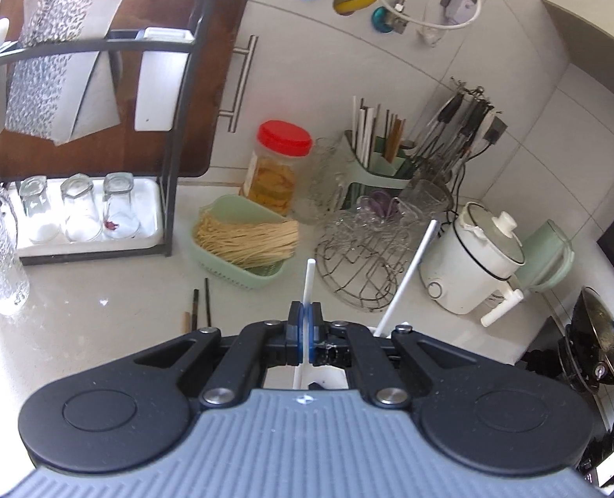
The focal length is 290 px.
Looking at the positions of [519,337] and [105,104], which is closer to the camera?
[105,104]

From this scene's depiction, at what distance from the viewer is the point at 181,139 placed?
284 millimetres

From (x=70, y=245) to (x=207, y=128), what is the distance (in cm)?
26.5

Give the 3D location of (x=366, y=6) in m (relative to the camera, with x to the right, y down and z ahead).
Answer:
(0.095, -0.383, 0.338)

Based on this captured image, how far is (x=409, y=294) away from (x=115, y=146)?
0.575 meters

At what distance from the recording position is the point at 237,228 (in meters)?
0.407

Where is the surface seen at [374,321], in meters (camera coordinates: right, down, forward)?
(0.113, 0.122, 0.473)

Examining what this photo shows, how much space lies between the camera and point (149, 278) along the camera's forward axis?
366 millimetres

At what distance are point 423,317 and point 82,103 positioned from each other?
2.051ft

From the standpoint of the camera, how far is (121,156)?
344mm

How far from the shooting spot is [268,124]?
1.489 ft

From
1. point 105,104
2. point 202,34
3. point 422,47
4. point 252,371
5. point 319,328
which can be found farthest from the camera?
point 422,47

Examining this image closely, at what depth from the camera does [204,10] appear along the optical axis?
19.0 cm

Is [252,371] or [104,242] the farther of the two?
[104,242]

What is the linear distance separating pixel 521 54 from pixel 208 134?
876 millimetres

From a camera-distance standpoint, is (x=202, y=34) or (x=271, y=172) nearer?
(x=202, y=34)

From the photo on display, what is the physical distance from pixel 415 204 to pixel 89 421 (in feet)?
2.004

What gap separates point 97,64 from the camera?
0.186 meters

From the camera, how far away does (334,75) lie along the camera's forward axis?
1.513 ft

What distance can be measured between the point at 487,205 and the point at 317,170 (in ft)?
3.035

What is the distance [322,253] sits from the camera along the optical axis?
21.02 inches

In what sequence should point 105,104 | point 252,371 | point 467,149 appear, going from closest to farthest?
point 252,371 < point 105,104 < point 467,149

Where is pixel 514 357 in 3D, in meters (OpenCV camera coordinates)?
(0.502, 0.266, 0.544)
